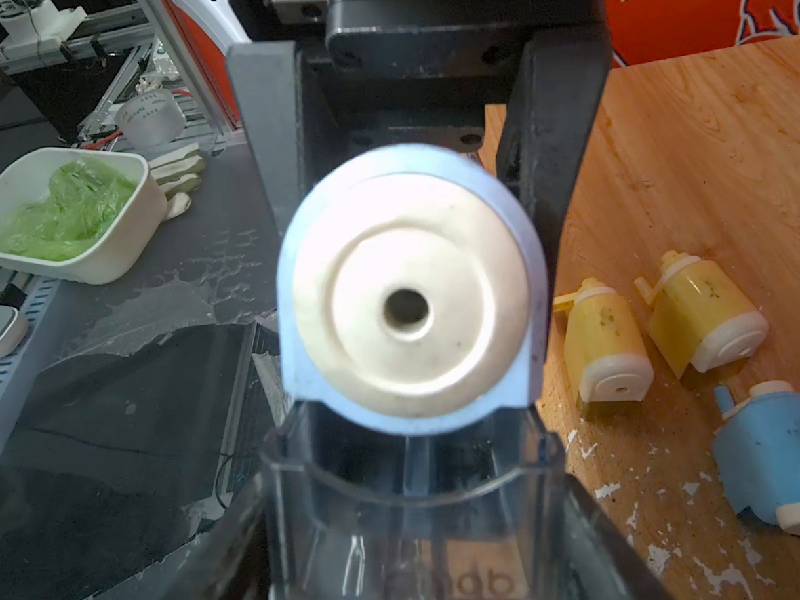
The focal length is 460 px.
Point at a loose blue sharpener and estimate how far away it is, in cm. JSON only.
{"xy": [791, 466], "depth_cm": 26.8}
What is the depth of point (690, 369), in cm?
38.9
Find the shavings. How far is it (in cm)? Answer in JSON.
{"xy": [714, 577], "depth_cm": 30.4}
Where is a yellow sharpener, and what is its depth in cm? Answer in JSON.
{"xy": [605, 346], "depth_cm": 32.6}
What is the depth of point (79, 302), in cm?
55.0
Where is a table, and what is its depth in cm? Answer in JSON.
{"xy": [798, 198], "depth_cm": 47.6}
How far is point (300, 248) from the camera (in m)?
0.08
